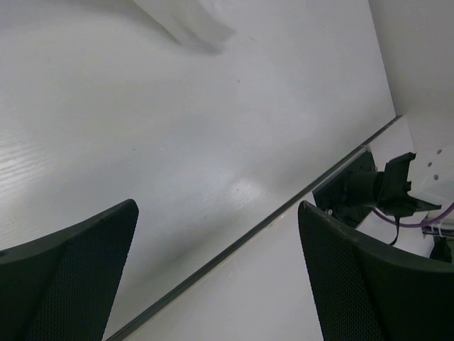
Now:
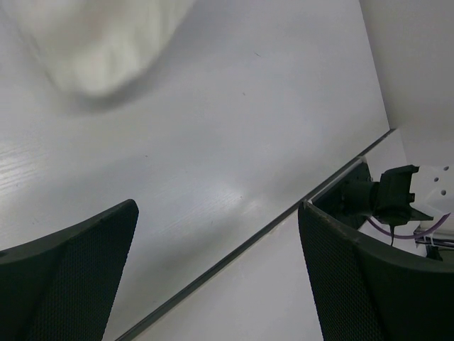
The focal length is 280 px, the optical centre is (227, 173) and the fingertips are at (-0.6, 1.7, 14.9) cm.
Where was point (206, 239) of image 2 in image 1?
[200, 234]
